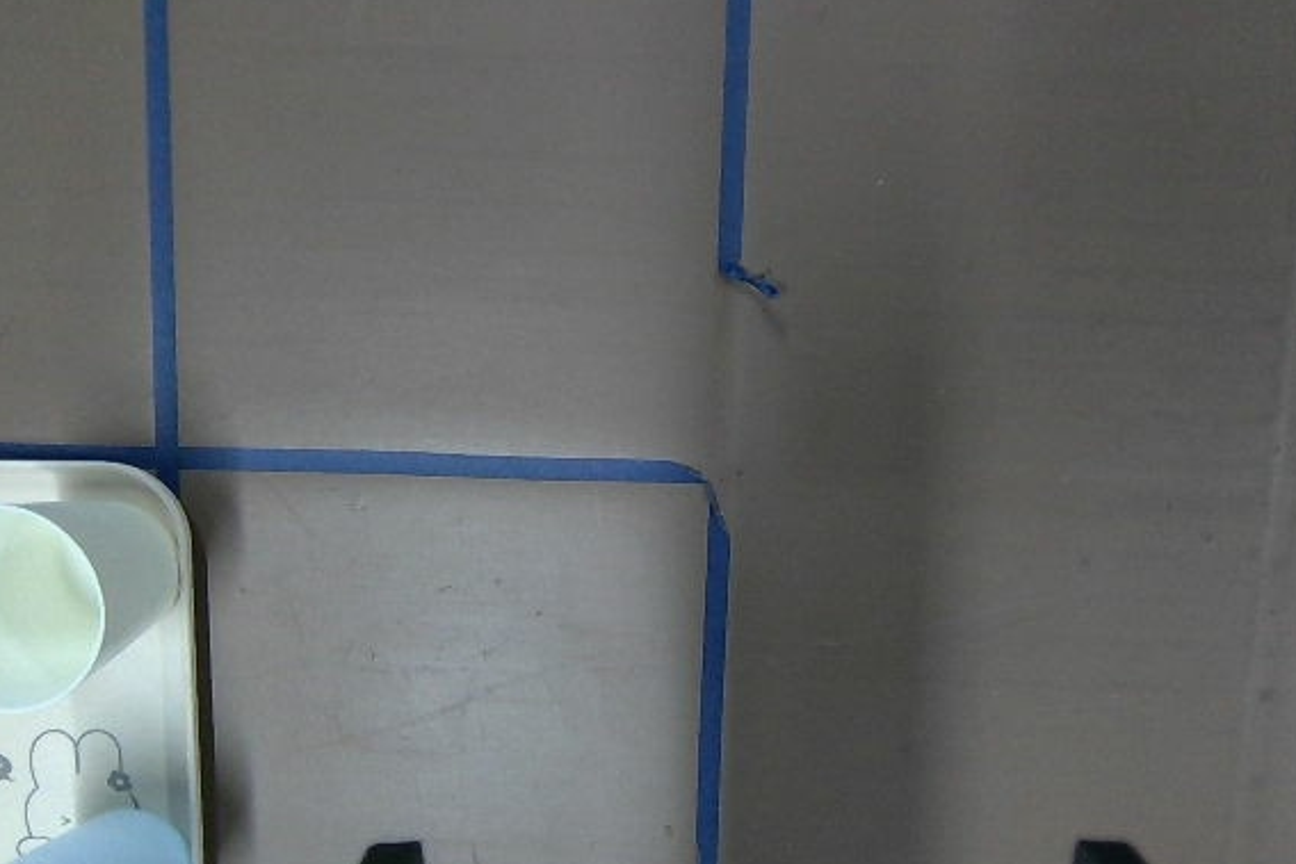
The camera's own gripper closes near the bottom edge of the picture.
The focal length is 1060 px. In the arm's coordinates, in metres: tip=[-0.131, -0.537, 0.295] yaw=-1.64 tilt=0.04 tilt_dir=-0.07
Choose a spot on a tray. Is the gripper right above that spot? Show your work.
Tray: pixel (115, 746)
Going straight down, the gripper lands at: (710, 561)
Gap right in the image ~ -0.270 m
Gap up in the image ~ -0.080 m
Image right, in the arm's axes = (cos(yaw), sin(yaw)) = (cos(-1.64), sin(-1.64)) = (-0.069, -0.998)
Image up, in the arm's axes = (-sin(yaw), cos(yaw)) = (0.998, -0.069)
Move = gap right * image right + gap up * image up = -0.270 * (-0.069, -0.998) + (-0.080) * (0.998, -0.069) = (-0.061, 0.275) m
New position = tip + move = (-0.131, -0.537) + (-0.061, 0.275) = (-0.192, -0.262) m
Distance to move = sqrt((-0.061)**2 + 0.275**2) = 0.282 m
Lined up (within 0.02 m)? 0.282 >= 0.02, so no
